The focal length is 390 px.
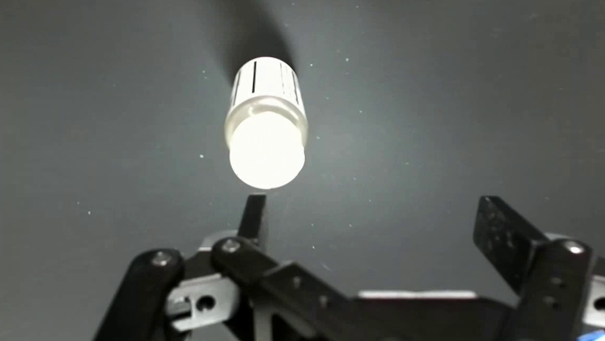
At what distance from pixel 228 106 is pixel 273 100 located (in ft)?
0.344

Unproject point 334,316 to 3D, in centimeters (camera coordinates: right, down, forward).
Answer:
(0.7, 3.0, 8.0)

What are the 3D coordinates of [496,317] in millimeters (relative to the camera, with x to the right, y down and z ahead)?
(44, 34, 90)

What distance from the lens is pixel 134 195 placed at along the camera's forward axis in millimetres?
347

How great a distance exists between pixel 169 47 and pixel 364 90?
15.1 cm

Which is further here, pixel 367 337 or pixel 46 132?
pixel 46 132

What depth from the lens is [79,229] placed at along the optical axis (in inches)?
14.24

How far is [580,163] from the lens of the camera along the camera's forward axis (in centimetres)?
37.1

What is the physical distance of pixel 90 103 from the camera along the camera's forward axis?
0.297 meters

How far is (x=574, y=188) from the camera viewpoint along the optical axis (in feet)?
1.271

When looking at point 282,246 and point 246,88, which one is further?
point 282,246

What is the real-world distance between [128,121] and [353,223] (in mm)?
225

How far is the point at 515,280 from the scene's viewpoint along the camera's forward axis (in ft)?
0.433

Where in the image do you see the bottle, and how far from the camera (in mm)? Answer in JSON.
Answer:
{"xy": [266, 131], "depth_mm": 201}

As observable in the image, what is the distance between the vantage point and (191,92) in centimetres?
30.0

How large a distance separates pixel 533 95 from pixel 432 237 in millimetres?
167

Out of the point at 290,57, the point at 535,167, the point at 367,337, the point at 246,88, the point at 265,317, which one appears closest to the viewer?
the point at 367,337

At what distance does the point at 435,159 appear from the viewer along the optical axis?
1.159 ft
